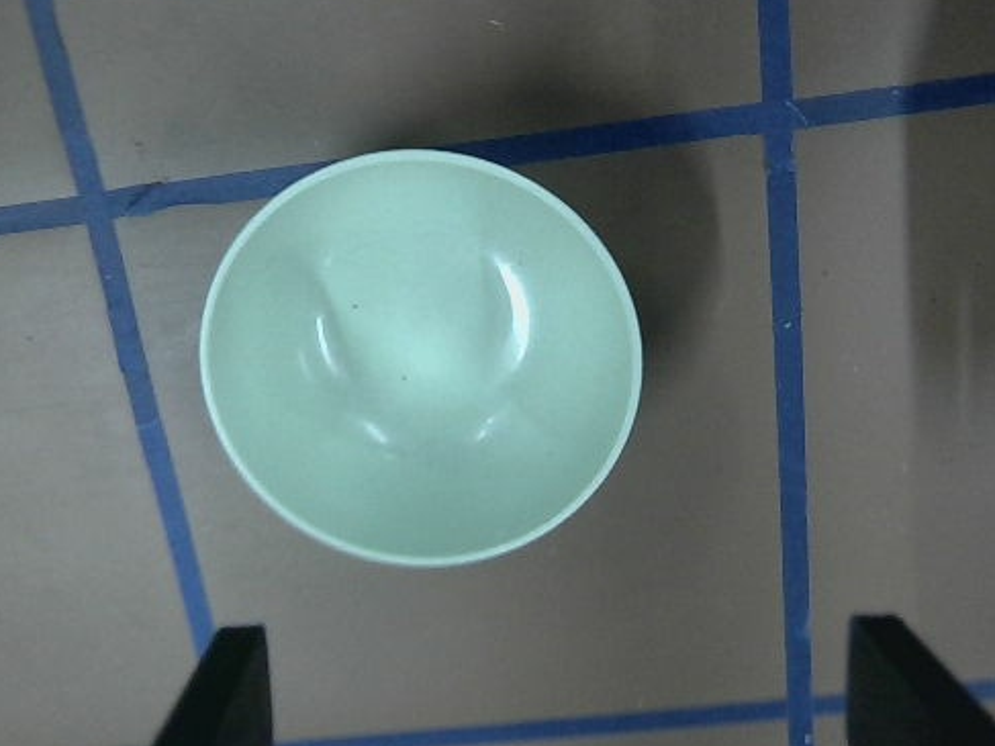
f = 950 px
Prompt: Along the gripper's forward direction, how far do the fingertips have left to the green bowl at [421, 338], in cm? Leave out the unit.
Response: 18.2

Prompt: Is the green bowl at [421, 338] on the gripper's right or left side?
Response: left

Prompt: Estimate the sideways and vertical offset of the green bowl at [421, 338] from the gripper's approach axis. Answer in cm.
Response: left: 3.4, up: 2.4

